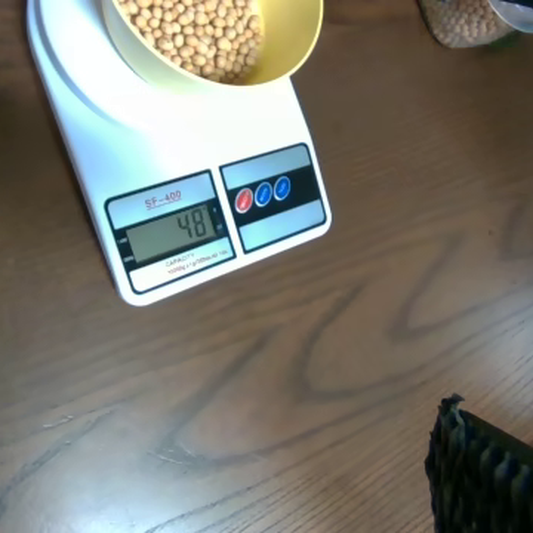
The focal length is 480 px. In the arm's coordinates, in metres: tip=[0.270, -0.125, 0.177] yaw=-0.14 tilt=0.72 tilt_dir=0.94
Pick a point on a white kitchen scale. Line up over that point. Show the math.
White kitchen scale: at (196, 165)
Spot straight below the gripper: (77, 377)
Gap right in the image ≈ 0.058 m
Gap up in the image ≈ 0.122 m
Image right, in the arm's axes = (cos(yaw), sin(yaw)) = (cos(-0.14), sin(-0.14)) = (0.990, -0.140)
Image up, in the arm's axes = (-sin(yaw), cos(yaw)) = (0.140, 0.990)
Move = gap right × image right + gap up × image up = 0.058 × (0.990, -0.140) + 0.122 × (0.140, 0.990) = (0.075, 0.113) m
Target = tip + move = (0.270, -0.125) + (0.075, 0.113) = (0.345, -0.012) m
Distance to move = √(0.075² + 0.113²) = 0.136 m
Lined up before the move (within 0.02 m)? 0.136 ≥ 0.02, so no
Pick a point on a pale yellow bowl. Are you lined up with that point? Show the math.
Pale yellow bowl: at (295, 46)
Spot straight below the gripper: (77, 377)
Gap right in the image ≈ 0.093 m
Gap up in the image ≈ 0.176 m
Image right, in the arm's axes = (cos(yaw), sin(yaw)) = (cos(-0.14), sin(-0.14)) = (0.990, -0.140)
Image up, in the arm's axes = (-sin(yaw), cos(yaw)) = (0.140, 0.990)
Move = gap right × image right + gap up × image up = 0.093 × (0.990, -0.140) + 0.176 × (0.140, 0.990) = (0.117, 0.161) m
Target = tip + move = (0.270, -0.125) + (0.117, 0.161) = (0.387, 0.036) m
Distance to move = √(0.117² + 0.161²) = 0.199 m
Lined up (within 0.02 m)? 0.199 ≥ 0.02, so no
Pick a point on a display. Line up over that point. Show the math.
Display: at (169, 234)
Spot straight below the gripper: (77, 377)
Gap right in the image ≈ 0.044 m
Gap up in the image ≈ 0.080 m
Image right, in the arm's axes = (cos(yaw), sin(yaw)) = (cos(-0.14), sin(-0.14)) = (0.990, -0.140)
Image up, in the arm's axes = (-sin(yaw), cos(yaw)) = (0.140, 0.990)
Move = gap right × image right + gap up × image up = 0.044 × (0.990, -0.140) + 0.080 × (0.140, 0.990) = (0.055, 0.073) m
Target = tip + move = (0.270, -0.125) + (0.055, 0.073) = (0.325, -0.052) m
Distance to move = √(0.055² + 0.073²) = 0.091 m
Lined up before the move (within 0.02 m)? 0.091 ≥ 0.02, so no
